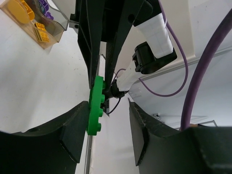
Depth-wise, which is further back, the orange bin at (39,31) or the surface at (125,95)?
The surface at (125,95)

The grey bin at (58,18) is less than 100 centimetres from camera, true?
Yes

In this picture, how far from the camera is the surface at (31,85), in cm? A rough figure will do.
Roughly 39 centimetres

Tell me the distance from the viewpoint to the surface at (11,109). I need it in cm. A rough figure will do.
Roughly 32 centimetres

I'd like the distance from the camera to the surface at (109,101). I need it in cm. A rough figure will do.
Roughly 83 centimetres

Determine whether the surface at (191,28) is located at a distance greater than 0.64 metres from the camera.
Yes

